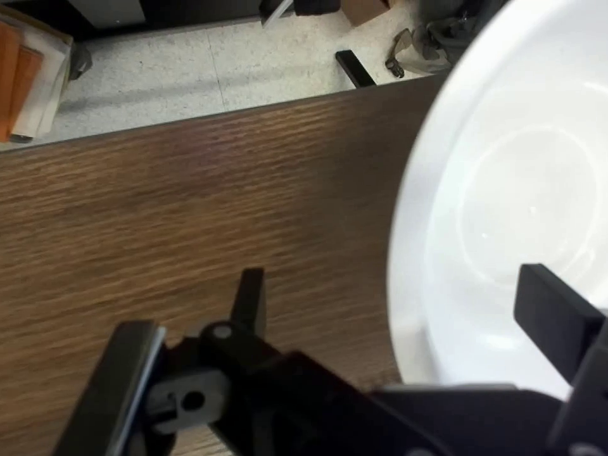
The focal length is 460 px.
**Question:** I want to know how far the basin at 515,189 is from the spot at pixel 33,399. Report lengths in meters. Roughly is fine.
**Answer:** About 0.22 meters.

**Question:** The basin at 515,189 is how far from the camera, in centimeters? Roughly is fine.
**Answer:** About 20 centimeters.

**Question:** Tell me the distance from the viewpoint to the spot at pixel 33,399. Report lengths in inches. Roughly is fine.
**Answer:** About 8 inches.

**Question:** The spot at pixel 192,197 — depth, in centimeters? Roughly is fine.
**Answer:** About 19 centimeters.

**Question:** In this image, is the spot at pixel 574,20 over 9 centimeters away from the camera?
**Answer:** Yes.

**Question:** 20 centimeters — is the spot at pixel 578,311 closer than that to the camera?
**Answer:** Yes.

